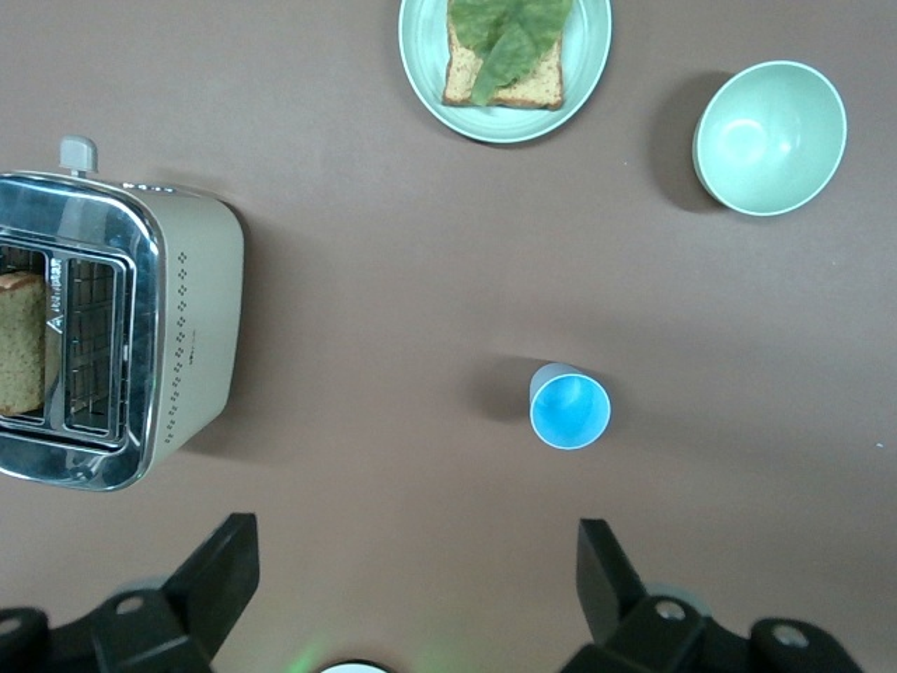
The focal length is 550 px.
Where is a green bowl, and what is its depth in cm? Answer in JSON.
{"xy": [771, 136], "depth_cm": 53.1}
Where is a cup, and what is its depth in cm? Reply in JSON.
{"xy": [568, 403], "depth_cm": 59.0}
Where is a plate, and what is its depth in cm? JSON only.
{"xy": [494, 122], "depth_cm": 53.8}
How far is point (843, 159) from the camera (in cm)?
54.9
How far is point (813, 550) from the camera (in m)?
0.644
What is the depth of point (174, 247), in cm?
42.6
